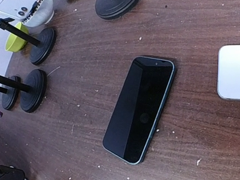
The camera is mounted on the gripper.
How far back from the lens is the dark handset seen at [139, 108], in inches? ~9.9 in.
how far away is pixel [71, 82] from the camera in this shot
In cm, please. ~36.6 cm.
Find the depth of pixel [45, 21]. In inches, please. ~20.6 in.
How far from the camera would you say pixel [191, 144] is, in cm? ~20.5 cm.
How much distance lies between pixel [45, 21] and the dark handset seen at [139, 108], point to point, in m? ~0.442 m.
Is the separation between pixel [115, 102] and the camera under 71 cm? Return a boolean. True
